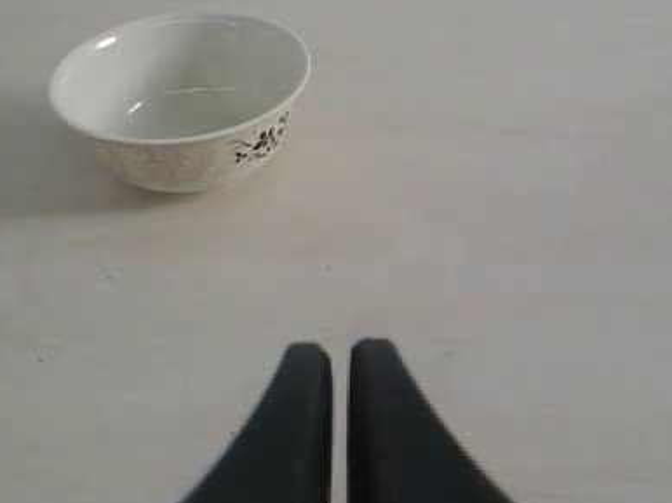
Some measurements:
Compute the depth of the white bowl at (x=181, y=100) in camera coordinates. Use meters.
About 0.467m.
Given point (x=643, y=277) and point (x=100, y=465), return the one farther from the camera.
Point (x=643, y=277).
How far into the scene is point (x=324, y=223), counting from the camera, in meters?
About 0.406m.
please estimate depth for point (x=662, y=395)
Use meters.
About 0.328m.
